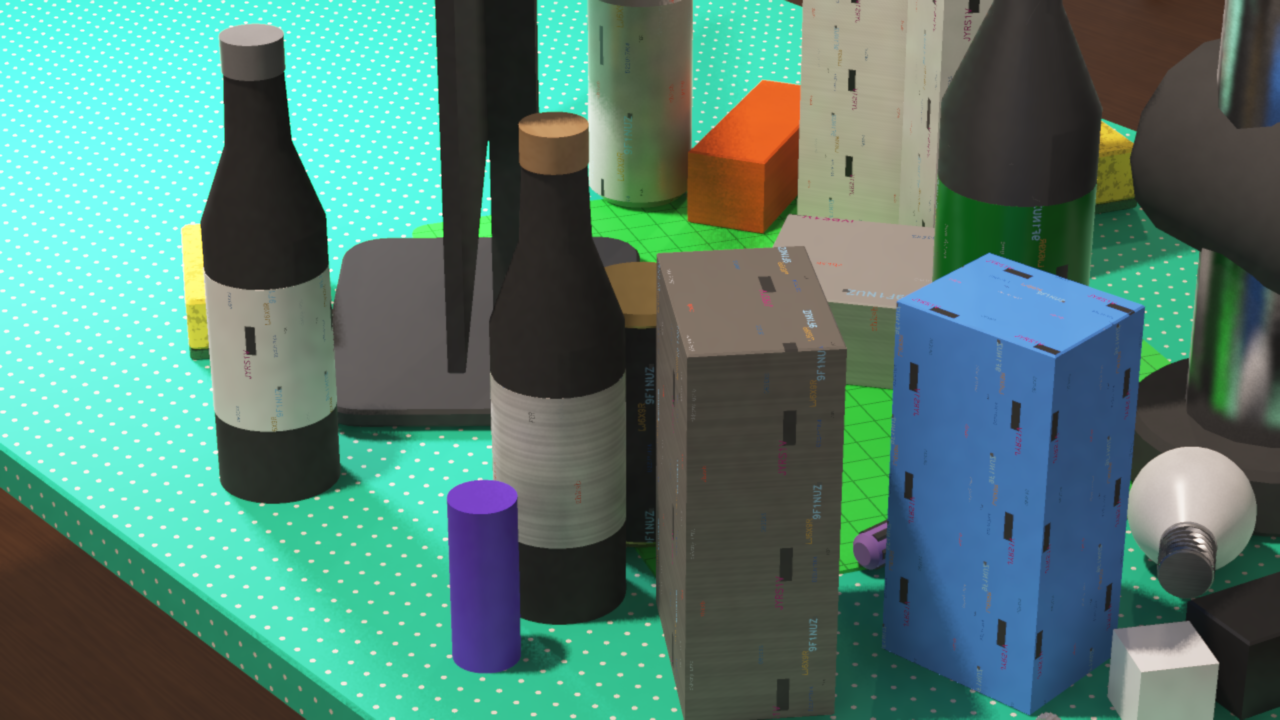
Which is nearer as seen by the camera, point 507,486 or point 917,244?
point 507,486

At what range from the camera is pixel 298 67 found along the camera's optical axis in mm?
1921

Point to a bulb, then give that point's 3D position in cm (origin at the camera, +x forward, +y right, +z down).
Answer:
[1191,516], at (127.9, 24.9, 7.1)

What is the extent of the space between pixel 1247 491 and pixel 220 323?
1.597 feet

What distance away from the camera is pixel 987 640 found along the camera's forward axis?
1214 millimetres

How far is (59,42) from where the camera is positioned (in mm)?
1965

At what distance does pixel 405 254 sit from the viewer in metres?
1.61

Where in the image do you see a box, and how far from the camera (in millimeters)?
(1009, 478), 1174 millimeters

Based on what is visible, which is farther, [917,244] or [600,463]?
[917,244]

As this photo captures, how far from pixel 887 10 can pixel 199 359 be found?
1.412 ft

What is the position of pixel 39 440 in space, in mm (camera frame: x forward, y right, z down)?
(1439, -306, 41)

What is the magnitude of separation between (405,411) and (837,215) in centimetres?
33.9

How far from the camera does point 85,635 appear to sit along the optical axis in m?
2.77

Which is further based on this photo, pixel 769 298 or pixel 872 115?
pixel 872 115

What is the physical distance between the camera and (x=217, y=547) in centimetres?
134.2

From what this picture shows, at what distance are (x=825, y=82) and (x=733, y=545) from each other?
519 millimetres

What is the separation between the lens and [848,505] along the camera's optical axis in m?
1.37

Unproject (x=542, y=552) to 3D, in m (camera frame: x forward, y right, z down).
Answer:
(1.263, -0.044, 0.086)

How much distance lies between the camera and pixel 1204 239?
132.9 cm
